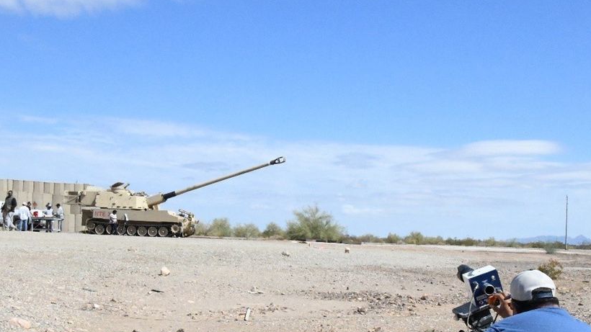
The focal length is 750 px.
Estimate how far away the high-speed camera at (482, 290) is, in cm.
498.8
